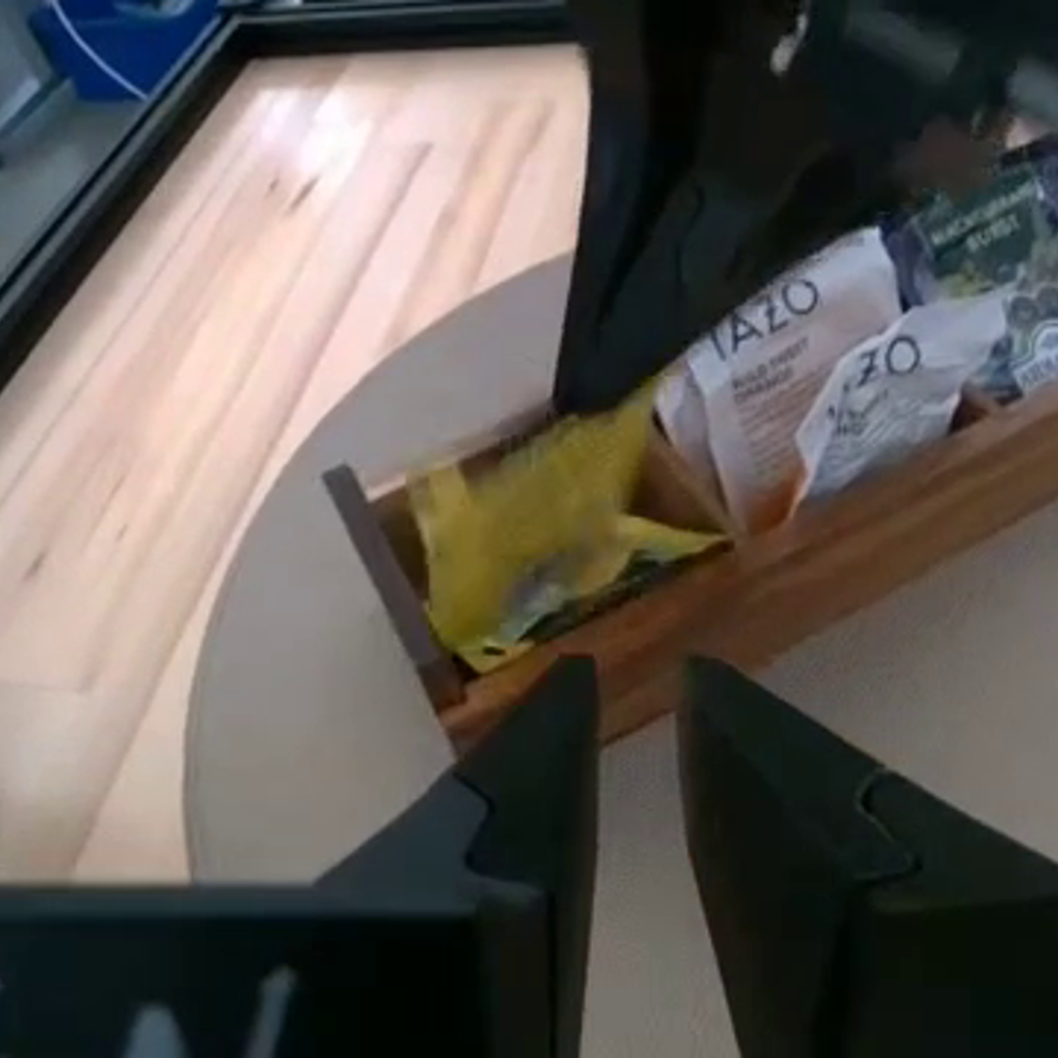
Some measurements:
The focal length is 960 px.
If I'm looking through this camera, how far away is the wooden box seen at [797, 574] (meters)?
0.237 m

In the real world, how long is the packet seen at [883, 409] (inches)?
2.3 in

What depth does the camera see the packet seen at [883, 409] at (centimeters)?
22.6 cm

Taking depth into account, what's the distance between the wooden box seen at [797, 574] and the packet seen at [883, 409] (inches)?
1.8 in

